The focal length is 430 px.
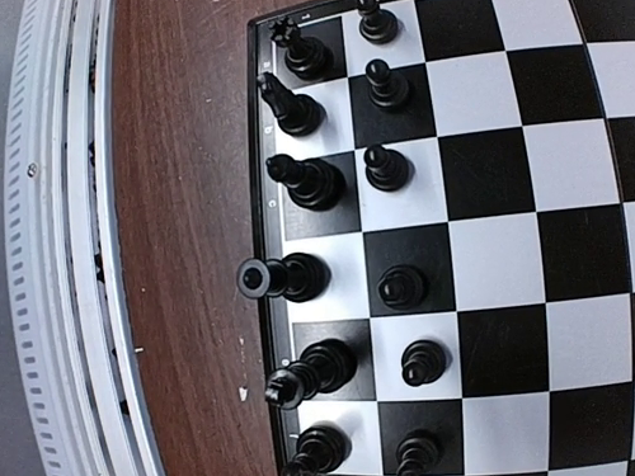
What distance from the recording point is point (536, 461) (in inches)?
4.96

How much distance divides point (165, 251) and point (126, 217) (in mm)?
37

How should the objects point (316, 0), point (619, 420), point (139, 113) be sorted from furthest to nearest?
1. point (139, 113)
2. point (316, 0)
3. point (619, 420)

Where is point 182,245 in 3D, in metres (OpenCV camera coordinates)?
(-0.068, 0.003, 0.209)

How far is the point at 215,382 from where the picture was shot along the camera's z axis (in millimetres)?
197

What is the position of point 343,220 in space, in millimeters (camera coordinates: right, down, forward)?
(10, -7, 160)

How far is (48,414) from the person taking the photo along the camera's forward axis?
0.803 feet

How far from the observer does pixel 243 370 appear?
191mm

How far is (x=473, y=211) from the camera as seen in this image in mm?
143

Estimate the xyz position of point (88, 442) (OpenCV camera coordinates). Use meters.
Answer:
(-0.150, 0.128, 0.229)

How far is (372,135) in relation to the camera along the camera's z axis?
6.25 inches

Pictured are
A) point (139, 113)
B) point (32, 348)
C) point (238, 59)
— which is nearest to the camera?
point (238, 59)

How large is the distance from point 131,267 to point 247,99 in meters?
0.11

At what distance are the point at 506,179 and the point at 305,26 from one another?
0.11 m

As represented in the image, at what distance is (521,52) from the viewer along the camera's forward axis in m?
0.14

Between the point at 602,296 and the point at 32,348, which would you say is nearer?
the point at 602,296

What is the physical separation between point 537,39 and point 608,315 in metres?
0.10

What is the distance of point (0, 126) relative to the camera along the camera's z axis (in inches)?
11.59

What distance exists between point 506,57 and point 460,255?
0.08 meters

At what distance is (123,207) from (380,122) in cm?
15.2

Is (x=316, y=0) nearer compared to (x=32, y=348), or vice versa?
(x=316, y=0)

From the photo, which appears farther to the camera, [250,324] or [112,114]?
[112,114]

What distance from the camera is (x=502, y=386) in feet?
0.44
